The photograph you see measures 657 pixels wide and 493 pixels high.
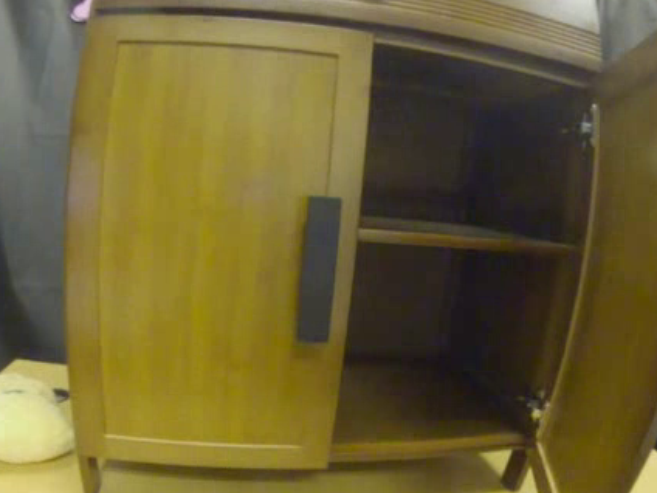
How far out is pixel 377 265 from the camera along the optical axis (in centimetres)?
94.5

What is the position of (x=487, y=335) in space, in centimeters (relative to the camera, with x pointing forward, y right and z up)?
(82.7, 28.2, -17.4)

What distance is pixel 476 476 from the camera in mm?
659

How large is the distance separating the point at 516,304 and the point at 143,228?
22.79 inches

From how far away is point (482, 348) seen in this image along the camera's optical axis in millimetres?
834

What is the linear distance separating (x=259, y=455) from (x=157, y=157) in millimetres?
374

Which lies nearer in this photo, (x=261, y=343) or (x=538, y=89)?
(x=261, y=343)

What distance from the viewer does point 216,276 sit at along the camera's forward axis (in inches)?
18.05

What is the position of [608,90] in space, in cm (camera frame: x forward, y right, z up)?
(53.7, 36.5, 22.9)

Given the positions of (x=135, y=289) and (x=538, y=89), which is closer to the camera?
(x=135, y=289)

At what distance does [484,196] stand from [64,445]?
0.860m

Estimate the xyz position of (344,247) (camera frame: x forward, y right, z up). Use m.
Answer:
(0.474, 0.016, -0.001)

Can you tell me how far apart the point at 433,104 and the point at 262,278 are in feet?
2.088

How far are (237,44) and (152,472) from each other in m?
0.616

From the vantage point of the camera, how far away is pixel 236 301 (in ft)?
1.534

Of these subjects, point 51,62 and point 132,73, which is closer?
point 132,73

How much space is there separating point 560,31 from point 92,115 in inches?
22.98

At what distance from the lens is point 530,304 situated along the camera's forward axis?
2.314ft

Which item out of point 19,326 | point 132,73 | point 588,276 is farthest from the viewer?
point 19,326

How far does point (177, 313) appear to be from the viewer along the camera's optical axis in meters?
0.456

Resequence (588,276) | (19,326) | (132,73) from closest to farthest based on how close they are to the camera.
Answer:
1. (132,73)
2. (588,276)
3. (19,326)

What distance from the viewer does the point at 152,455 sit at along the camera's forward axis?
47.3 centimetres

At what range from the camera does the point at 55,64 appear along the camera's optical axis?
3.637 feet
